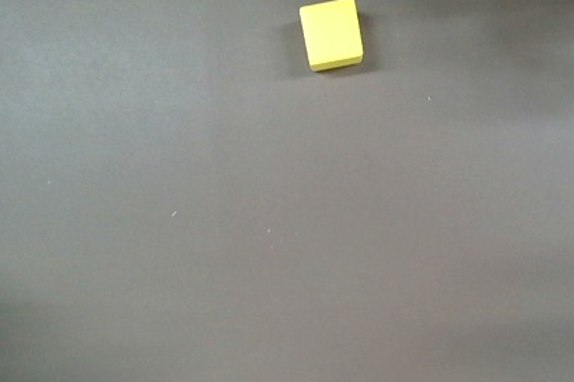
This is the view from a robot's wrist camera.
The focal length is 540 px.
Does the width of the yellow block exceed 9 cm?
(A) Yes
(B) No
B
